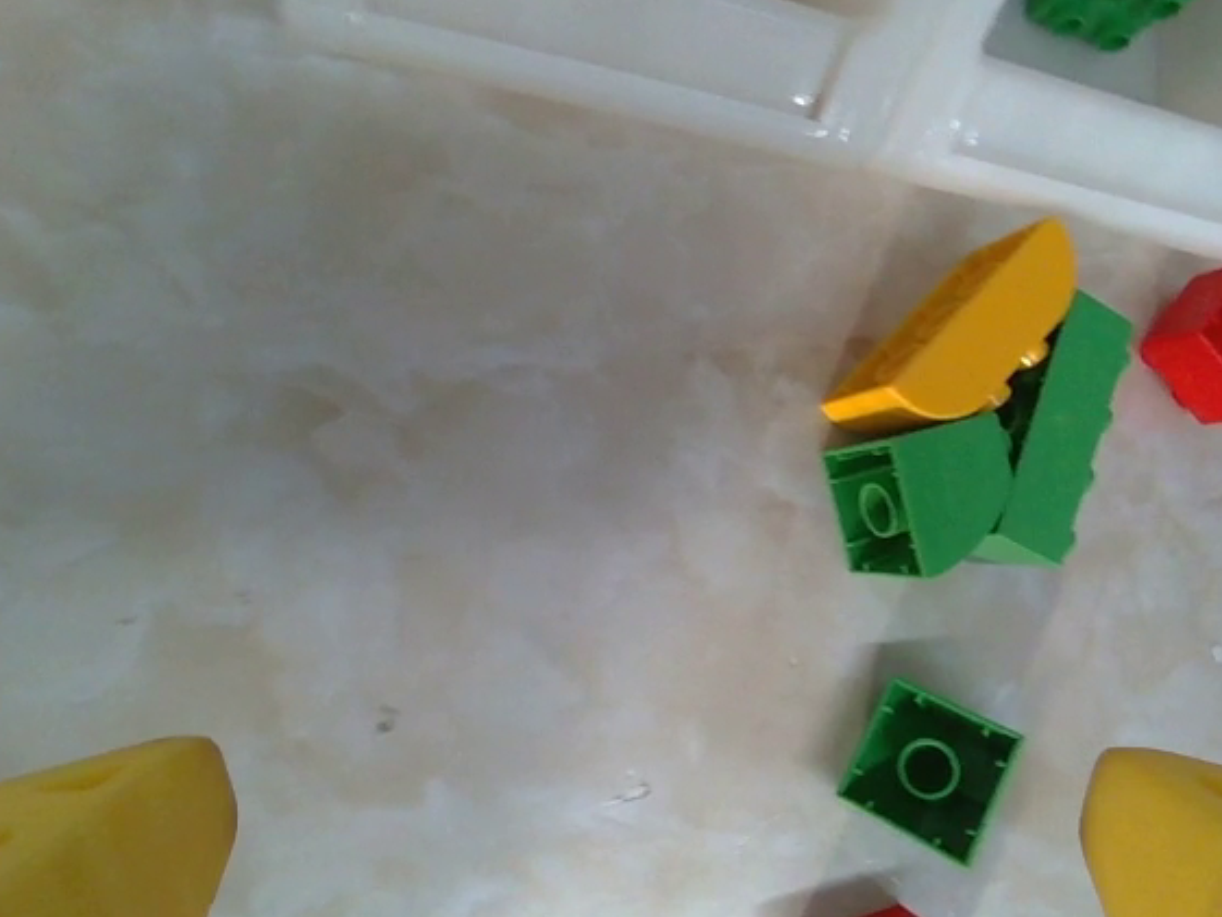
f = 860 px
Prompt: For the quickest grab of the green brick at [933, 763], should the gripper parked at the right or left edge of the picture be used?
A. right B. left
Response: A.

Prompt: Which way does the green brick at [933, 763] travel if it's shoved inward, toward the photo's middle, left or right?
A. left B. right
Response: A.

